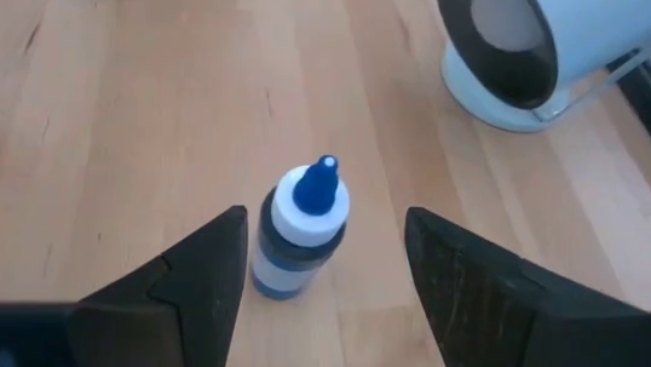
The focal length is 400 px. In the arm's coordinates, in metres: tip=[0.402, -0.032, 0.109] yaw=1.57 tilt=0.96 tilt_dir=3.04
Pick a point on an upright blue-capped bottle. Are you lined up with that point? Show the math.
Upright blue-capped bottle: pixel (299, 233)
Spot straight below the gripper: (280, 326)
Offset right in the image: about -0.004 m
Offset up in the image: about 0.012 m
Image right, in the arm's axes = (cos(yaw), sin(yaw)) = (cos(1.57), sin(1.57)) = (0.001, 1.000)
Image up, in the arm's axes = (-sin(yaw), cos(yaw)) = (-1.000, 0.001)
Move = offset right * image right + offset up * image up = -0.004 * (0.001, 1.000) + 0.012 * (-1.000, 0.001) = (-0.012, -0.004) m
Goal = tip + move = (0.402, -0.032) + (-0.012, -0.004) = (0.390, -0.036) m
Length of the move = sqrt((-0.012)^2 + (-0.004)^2) = 0.013 m
Lined up (within 0.02 m)? 0.013 < 0.02, so yes
